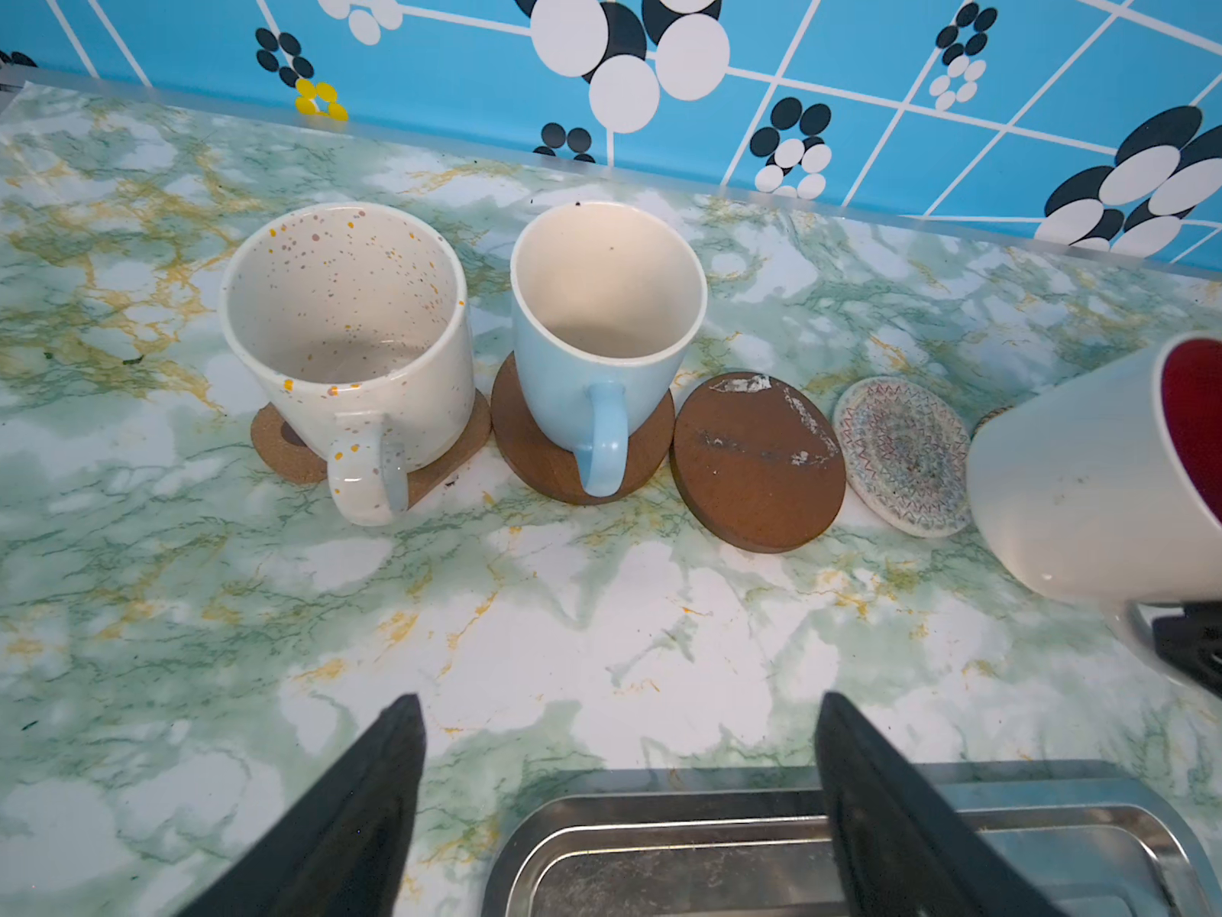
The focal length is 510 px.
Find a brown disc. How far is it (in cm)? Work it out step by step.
Pixel: (756, 450)
Endpoints: (723, 374), (789, 550)
Size in pixels = √((789 - 723)² + (550 - 374)²) = 188 px
True size ≈ 10.8 cm
Distance from the camera = focal length · true size / size in pixels = 510 · 10.8 / 188 = 29.3 cm
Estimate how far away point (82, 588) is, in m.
0.229
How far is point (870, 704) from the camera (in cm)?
26.7
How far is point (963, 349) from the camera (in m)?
0.399
